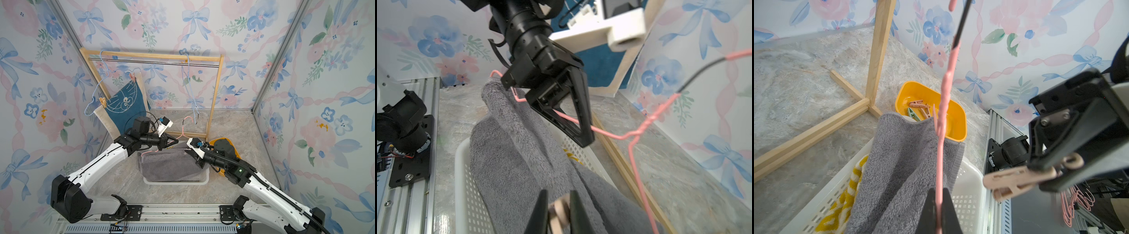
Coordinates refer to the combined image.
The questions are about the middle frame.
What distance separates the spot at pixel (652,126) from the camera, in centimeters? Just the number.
60.6

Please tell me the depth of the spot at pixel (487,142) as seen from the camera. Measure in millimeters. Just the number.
306

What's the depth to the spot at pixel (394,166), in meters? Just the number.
0.345

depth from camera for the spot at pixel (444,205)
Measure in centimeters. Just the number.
32.1

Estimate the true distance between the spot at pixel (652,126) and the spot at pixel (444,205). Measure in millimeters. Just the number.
673

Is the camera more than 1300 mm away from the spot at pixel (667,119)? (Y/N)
N.

